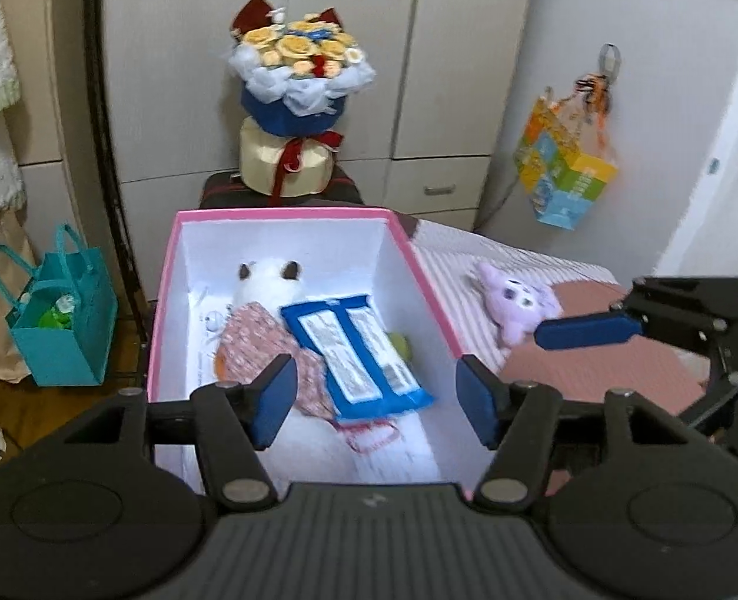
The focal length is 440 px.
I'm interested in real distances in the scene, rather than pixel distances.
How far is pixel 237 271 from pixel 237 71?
40.6 centimetres

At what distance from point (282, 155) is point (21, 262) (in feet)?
2.272

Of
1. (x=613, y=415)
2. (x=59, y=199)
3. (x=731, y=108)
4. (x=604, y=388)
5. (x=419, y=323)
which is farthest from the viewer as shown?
(x=59, y=199)

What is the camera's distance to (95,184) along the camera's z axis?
1059 millimetres

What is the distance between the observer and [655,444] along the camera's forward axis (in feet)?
0.234

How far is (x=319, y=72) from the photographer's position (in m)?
0.659

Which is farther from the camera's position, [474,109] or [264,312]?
[474,109]

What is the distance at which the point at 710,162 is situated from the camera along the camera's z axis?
0.598 m

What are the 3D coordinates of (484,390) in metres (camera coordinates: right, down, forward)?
(0.031, 0.025, 0.116)

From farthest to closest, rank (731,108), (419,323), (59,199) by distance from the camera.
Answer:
(59,199) > (731,108) > (419,323)

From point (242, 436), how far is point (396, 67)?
41.77 inches

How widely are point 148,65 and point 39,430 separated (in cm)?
95.3

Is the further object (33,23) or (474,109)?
(474,109)

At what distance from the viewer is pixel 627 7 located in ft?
2.206

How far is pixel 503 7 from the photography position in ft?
3.020

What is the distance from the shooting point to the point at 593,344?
0.213 meters

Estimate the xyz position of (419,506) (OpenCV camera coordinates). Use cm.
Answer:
(0.7, 2.9, 5.6)

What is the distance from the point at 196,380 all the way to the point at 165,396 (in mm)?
104

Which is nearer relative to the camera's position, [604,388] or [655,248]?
[604,388]

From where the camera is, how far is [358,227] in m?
0.422

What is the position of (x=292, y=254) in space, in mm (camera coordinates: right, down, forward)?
(-75, -44, 426)

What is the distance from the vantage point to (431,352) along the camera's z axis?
1.108 ft

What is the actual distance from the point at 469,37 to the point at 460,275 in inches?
30.70
